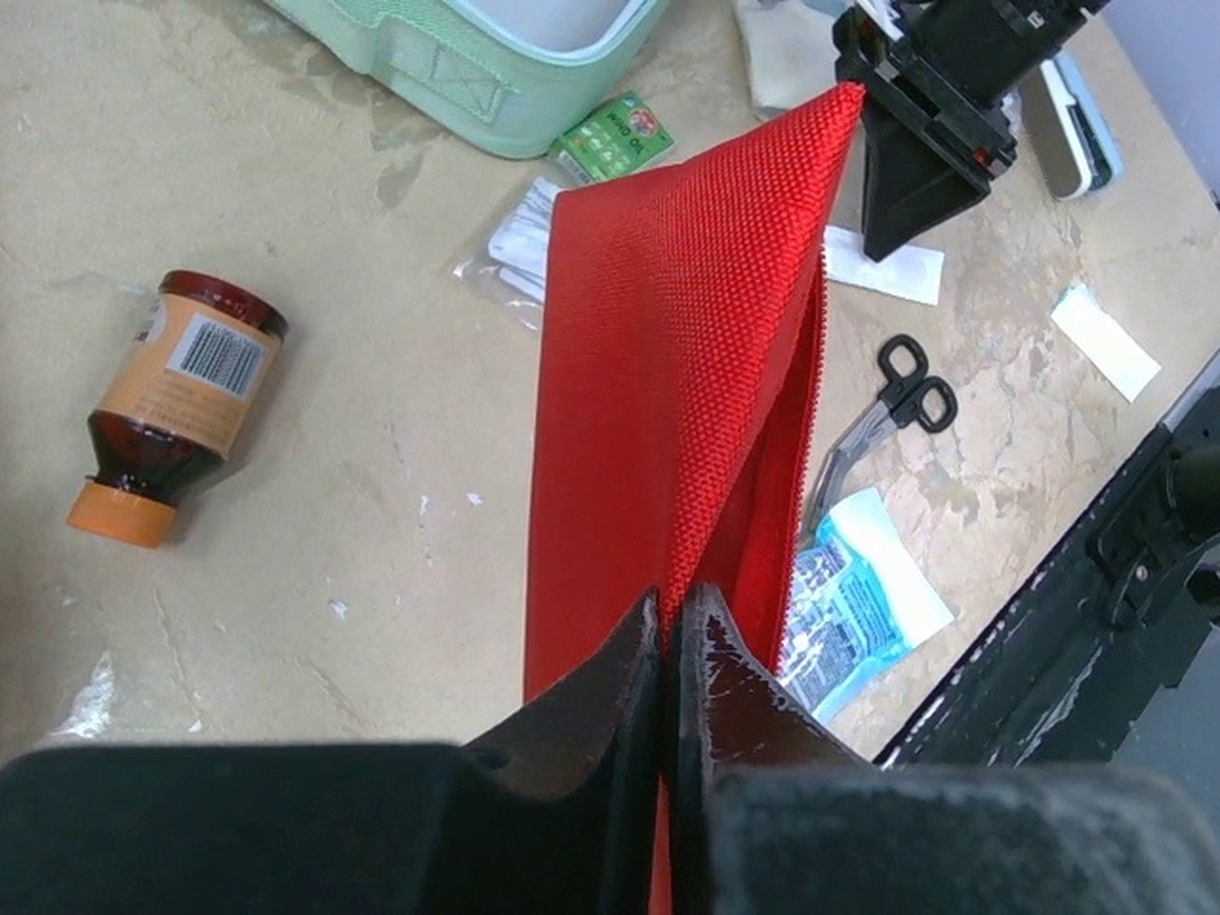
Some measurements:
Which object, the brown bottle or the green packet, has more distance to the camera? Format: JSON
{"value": "green packet"}
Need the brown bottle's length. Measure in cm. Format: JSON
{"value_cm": 9.8}
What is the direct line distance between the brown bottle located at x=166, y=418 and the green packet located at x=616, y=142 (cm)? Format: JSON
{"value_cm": 23.8}
